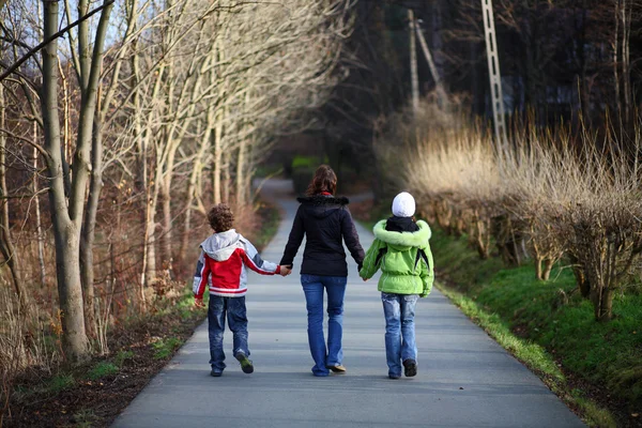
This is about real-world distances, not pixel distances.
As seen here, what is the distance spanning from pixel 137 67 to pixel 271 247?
24.2m

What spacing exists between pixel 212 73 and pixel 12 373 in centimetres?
2440

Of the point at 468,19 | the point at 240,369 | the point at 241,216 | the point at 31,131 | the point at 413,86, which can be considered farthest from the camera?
the point at 413,86

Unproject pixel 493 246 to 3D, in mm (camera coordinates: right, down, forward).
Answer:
(3533, 667, 35687)

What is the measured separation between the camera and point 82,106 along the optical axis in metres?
17.5

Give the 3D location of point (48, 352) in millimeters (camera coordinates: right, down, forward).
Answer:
(-3349, 1704, 21469)

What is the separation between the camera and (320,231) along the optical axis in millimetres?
15344

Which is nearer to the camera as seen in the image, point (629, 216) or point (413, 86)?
point (629, 216)

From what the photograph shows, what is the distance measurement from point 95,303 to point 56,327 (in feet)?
18.6

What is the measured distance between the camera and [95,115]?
19922mm

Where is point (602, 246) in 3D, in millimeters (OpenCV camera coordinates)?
(3026, 350, 18734)

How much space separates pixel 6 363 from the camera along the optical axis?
48.6 feet

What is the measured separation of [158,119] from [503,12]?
24331 millimetres

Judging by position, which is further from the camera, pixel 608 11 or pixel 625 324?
pixel 608 11

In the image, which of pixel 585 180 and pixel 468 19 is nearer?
pixel 585 180

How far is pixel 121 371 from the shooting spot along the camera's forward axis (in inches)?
628

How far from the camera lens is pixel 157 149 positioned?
29.5m

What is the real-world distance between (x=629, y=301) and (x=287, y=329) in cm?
405

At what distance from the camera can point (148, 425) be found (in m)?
12.0

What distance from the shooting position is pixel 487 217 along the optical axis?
32.7 meters

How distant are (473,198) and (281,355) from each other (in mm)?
16253

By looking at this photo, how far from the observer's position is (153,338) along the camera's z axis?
1962cm

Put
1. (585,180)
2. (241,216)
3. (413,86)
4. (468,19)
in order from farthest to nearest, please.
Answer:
(413,86)
(468,19)
(241,216)
(585,180)
